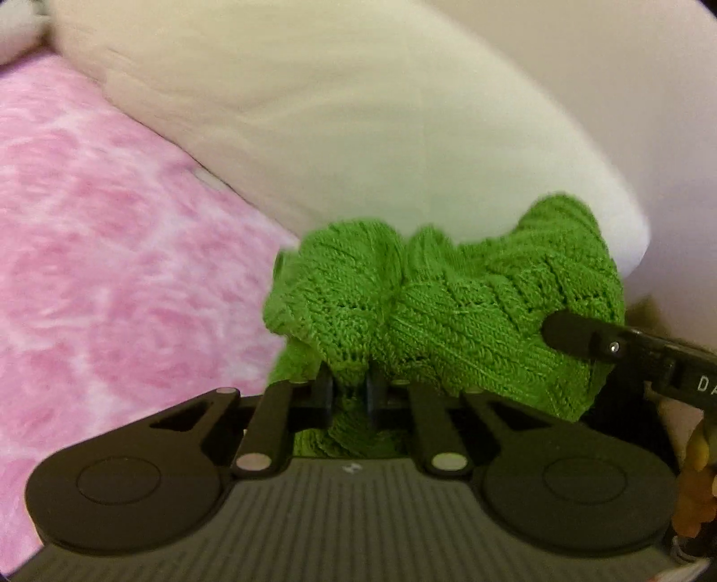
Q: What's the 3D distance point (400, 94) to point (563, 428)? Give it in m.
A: 0.270 metres.
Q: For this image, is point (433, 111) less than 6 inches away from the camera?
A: No.
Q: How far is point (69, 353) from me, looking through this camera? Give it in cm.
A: 20.9 centimetres.
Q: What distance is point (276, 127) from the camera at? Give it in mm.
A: 280 millimetres.
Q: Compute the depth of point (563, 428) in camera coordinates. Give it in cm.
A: 6.3 centimetres.
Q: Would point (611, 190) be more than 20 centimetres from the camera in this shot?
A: Yes.
